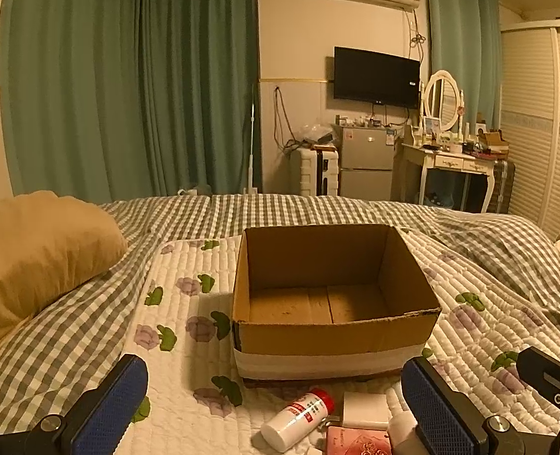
<question>how about the spot at (x=466, y=245), is it farther than 30 cm from the camera
Write 1 for yes and 0 for no.</question>
<answer>1</answer>
<question>Looking at this photo, would you say the spot at (x=267, y=223) is nearer to the camera than the spot at (x=407, y=76)? Write 1 for yes and 0 for no.</question>
<answer>1</answer>
<question>Distance from the spot at (x=531, y=193) to the spot at (x=59, y=420) (cm)?</question>
<answer>280.5 cm</answer>
<question>How far back from the lens is the spot at (x=460, y=361) (cm)?</question>
<answer>32.0 cm</answer>
<question>What's the camera-distance offset of the spot at (x=334, y=77) beyond the spot at (x=59, y=420) (cm)?</question>
<answer>211.2 cm</answer>
